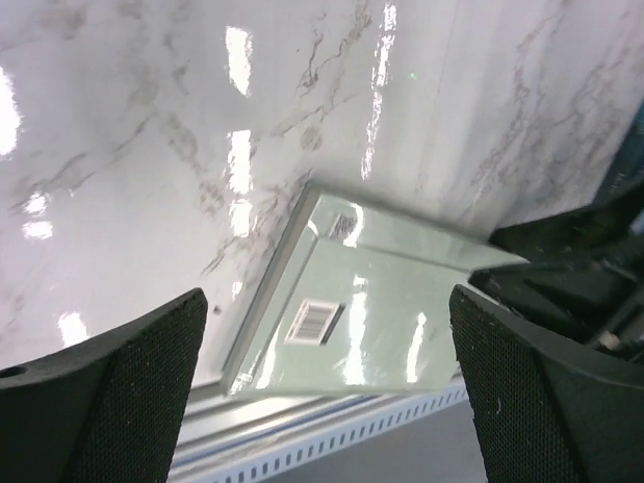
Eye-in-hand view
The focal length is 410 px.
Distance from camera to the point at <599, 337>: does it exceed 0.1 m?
yes
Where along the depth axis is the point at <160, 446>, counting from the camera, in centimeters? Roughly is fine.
~11 cm
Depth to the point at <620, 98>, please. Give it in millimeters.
~312 mm
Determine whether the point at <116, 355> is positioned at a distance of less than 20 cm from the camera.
yes
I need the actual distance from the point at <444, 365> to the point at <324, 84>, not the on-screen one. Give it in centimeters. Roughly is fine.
~28 cm
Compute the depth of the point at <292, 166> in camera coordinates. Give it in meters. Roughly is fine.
~0.22 m
